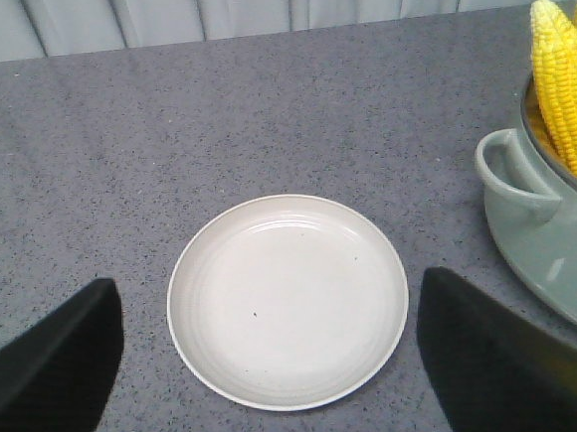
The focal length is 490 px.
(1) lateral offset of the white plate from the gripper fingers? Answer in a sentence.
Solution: The sideways correction needed to align the end effector with the white plate is 0.8 inches right.
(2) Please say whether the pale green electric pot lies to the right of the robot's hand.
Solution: yes
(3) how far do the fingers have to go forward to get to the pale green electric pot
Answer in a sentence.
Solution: Along the gripper's pointing direction, the pale green electric pot lies ahead of the fingertips by 7.8 inches.
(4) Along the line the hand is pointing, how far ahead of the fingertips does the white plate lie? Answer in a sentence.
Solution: The remaining forward travel before the fingers are even with the white plate is 9.9 inches.
